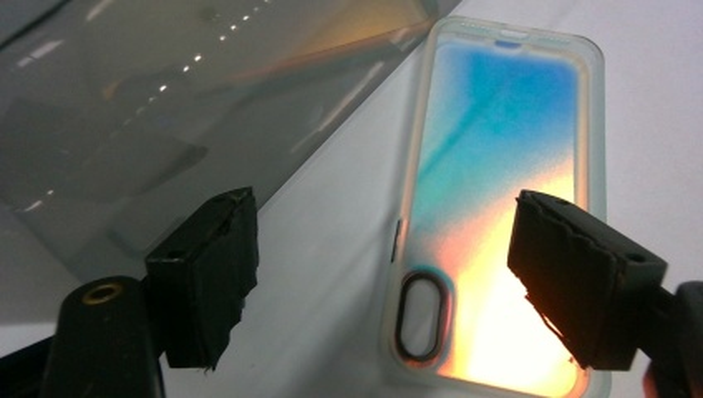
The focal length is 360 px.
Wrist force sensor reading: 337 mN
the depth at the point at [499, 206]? approx. 13.9 centimeters
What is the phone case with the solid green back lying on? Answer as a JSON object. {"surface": "white surface", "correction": "The back of the phone case is not solid green; it shows blue, teal, pink and yellow-orange colours."}
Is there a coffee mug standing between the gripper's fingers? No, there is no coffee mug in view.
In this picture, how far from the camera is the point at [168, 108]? approx. 15.0 centimeters
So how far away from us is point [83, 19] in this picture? approx. 16.4 centimeters
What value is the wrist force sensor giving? 337 mN
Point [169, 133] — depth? approx. 14.7 centimeters
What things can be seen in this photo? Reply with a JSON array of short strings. ["phone case", "black gripper fingers", "grey shiny see-through object", "white surface"]
